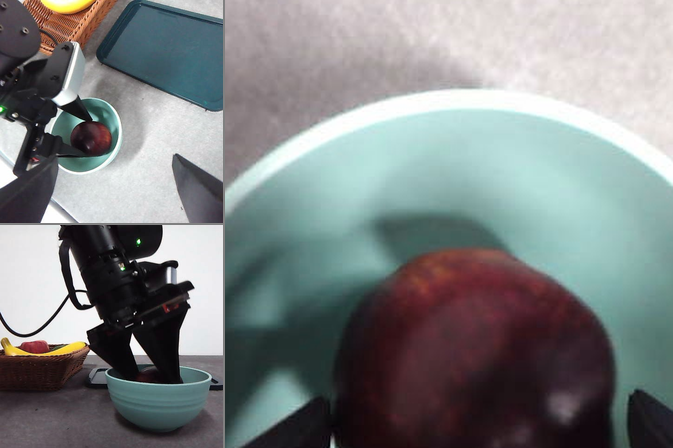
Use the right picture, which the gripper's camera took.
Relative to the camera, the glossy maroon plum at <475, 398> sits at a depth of 0.096 metres.
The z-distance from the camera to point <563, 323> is 0.105 metres.
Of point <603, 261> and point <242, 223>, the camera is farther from point <603, 261>.
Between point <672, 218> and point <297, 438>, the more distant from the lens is point <672, 218>.
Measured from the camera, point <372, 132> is 0.110 metres away.
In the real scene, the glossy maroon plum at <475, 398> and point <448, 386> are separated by 0.005 metres, point to point.
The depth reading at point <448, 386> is 0.098 metres.
